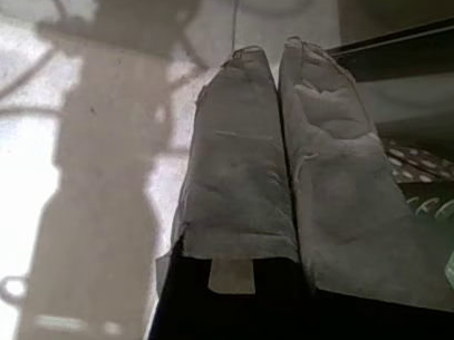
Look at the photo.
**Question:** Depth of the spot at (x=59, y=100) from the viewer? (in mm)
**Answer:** about 687 millimeters

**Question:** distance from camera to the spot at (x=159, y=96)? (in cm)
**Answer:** about 70.8 centimeters

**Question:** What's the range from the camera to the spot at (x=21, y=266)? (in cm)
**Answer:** about 69.0 centimeters

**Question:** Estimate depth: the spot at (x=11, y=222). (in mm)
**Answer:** about 685 millimeters

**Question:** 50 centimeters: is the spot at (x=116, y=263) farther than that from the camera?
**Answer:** yes

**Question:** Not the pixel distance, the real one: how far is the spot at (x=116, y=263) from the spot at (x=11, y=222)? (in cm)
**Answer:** about 10.7 centimeters

